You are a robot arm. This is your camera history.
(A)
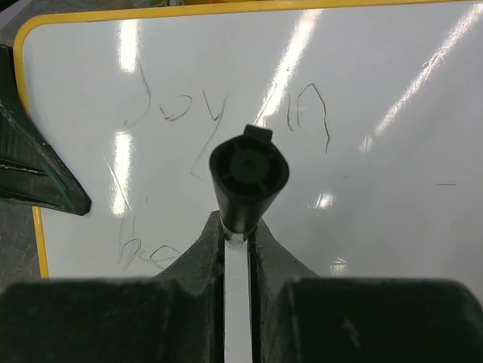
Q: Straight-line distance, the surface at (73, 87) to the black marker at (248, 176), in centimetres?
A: roughly 20.2cm
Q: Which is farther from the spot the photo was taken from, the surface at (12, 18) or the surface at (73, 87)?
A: the surface at (12, 18)
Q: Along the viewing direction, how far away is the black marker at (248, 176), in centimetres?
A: roughly 6.7cm
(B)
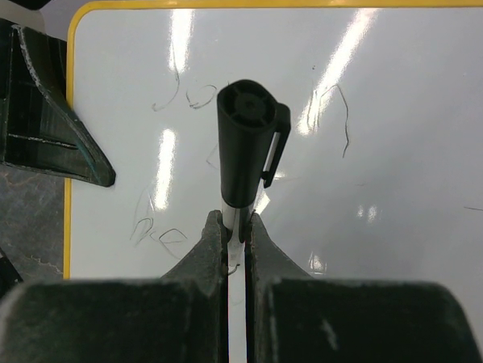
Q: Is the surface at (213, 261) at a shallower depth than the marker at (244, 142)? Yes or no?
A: no
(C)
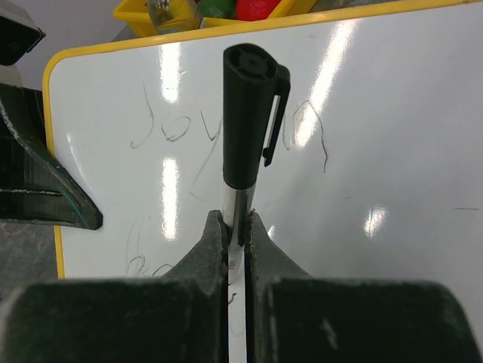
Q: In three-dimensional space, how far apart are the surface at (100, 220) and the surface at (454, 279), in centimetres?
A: roughly 23.9cm
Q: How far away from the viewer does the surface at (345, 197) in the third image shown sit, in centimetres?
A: roughly 18.1cm
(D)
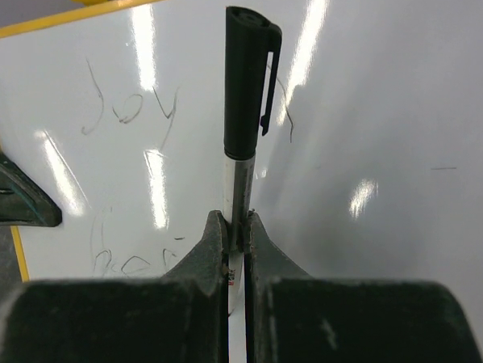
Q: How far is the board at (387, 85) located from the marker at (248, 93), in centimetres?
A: roughly 9.3cm
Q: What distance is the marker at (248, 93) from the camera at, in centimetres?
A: roughly 9.1cm
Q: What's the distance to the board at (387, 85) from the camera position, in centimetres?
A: roughly 15.0cm
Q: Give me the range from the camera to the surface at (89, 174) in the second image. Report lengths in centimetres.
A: roughly 23.9cm
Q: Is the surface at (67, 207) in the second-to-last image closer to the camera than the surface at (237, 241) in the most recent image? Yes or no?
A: no
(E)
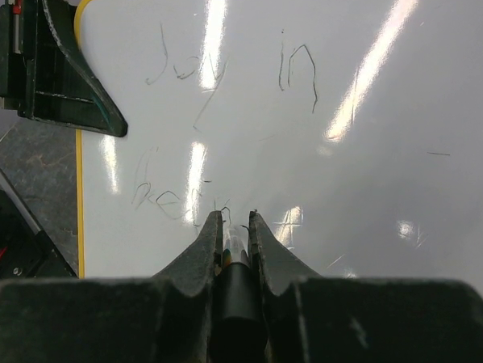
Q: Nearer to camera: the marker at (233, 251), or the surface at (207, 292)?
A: the surface at (207, 292)
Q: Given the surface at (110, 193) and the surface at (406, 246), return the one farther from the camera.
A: the surface at (110, 193)
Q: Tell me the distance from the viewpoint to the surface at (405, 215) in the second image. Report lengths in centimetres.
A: roughly 17.8cm
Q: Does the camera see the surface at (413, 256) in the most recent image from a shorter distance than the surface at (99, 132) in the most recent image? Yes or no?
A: yes
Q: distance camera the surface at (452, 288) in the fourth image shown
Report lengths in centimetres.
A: roughly 3.5cm
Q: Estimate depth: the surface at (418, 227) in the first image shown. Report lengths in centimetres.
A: roughly 18.6cm
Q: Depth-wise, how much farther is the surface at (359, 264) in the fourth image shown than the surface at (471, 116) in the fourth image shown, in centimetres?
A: roughly 2.7cm
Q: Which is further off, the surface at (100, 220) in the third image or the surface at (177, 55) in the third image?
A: the surface at (100, 220) in the third image
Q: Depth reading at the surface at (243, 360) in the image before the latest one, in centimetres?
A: roughly 19.9cm
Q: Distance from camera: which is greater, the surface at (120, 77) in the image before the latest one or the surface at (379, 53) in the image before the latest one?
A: the surface at (120, 77) in the image before the latest one
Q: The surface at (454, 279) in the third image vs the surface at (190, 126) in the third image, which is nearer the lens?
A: the surface at (454, 279) in the third image
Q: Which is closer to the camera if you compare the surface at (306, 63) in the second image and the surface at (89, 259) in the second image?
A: the surface at (306, 63) in the second image
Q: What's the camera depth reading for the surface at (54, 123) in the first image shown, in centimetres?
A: roughly 22.3cm
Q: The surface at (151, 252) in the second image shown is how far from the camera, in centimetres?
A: roughly 24.8cm
